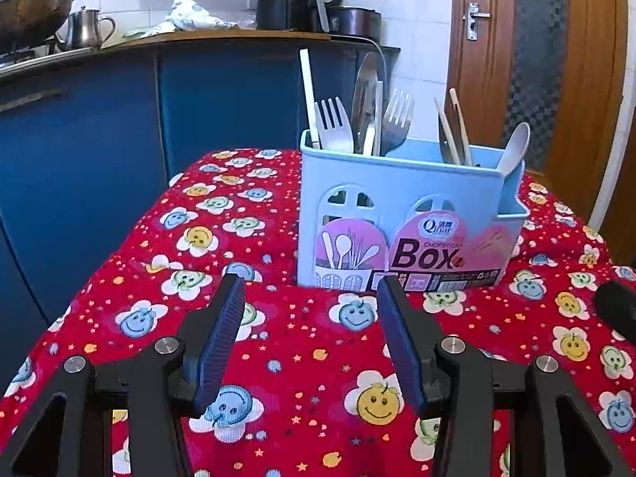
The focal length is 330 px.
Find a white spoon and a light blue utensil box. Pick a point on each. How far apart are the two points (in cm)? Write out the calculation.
White spoon: at (517, 148), depth ≈ 24.7 cm
Light blue utensil box: at (406, 217), depth ≈ 22.1 cm
Gap in the image plane ≈ 12.9 cm
Depth gap = 24.7 - 22.1 = 2.6 cm
Straight-line distance = √(gap in the image plane² + depth gap²) = √(12.9² + 2.6²) = 13.2 cm
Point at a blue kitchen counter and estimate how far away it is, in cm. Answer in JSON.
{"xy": [56, 132], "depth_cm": 42.8}
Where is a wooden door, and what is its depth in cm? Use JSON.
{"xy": [533, 20], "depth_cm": 103.6}
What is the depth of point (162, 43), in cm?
53.8
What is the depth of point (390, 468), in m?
0.12
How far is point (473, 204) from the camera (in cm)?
21.6
